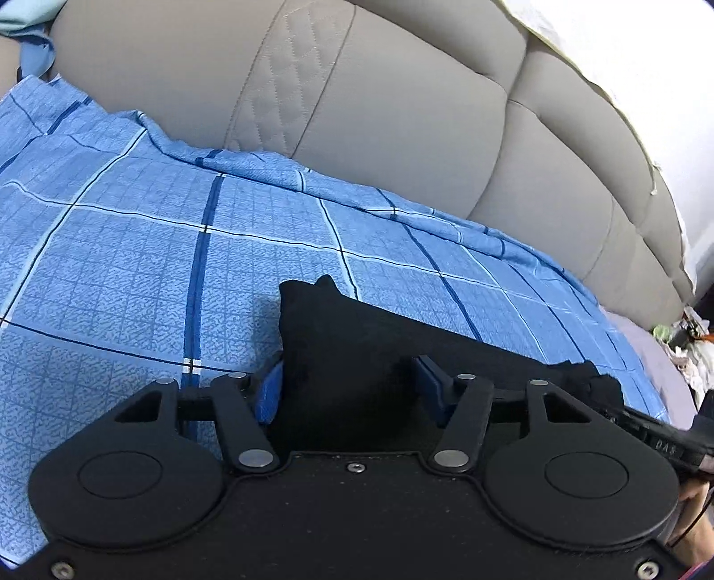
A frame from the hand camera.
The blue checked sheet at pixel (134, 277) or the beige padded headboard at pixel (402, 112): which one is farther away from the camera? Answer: The beige padded headboard.
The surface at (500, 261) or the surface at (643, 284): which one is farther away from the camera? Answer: The surface at (643, 284).
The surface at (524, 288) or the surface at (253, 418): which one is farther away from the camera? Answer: The surface at (524, 288).
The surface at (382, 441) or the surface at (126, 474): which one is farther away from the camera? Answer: The surface at (382, 441).
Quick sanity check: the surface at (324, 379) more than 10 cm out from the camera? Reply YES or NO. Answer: YES.
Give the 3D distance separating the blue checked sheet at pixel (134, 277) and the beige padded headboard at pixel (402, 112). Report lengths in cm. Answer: ~33.5 cm.
